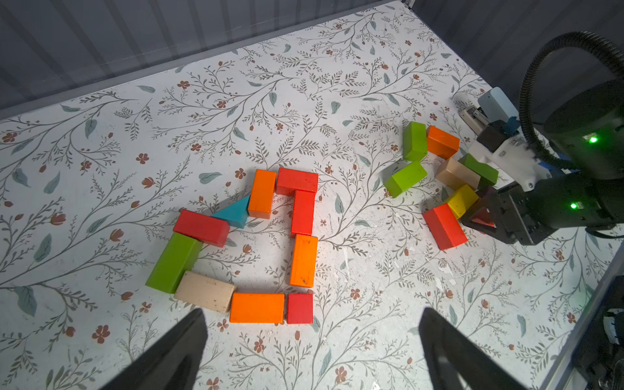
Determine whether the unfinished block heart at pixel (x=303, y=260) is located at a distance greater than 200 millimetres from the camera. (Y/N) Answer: Y.
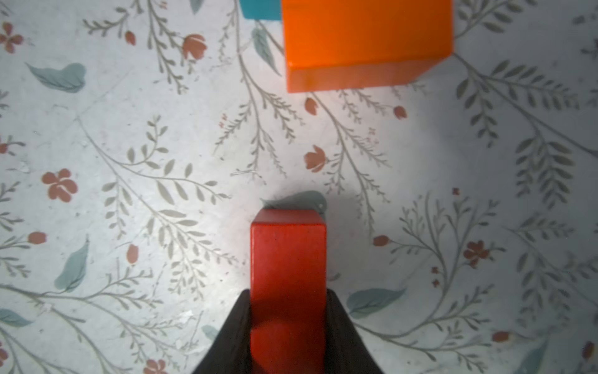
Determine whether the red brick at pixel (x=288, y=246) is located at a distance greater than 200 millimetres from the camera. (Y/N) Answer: N.
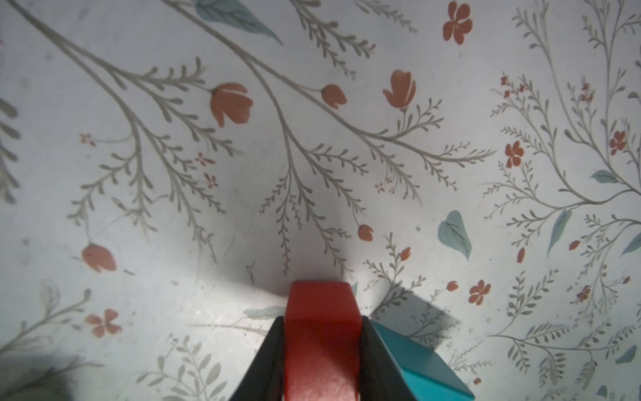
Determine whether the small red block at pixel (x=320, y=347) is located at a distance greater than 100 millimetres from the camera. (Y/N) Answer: N.
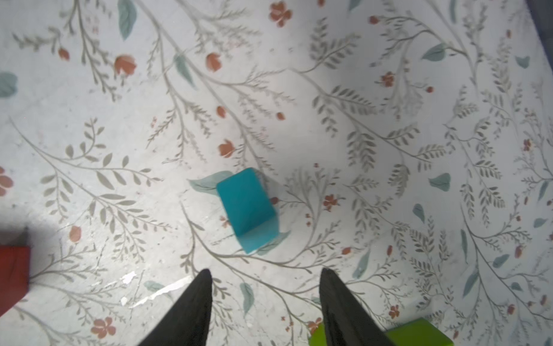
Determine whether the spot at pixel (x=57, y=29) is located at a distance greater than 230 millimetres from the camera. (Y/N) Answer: N.
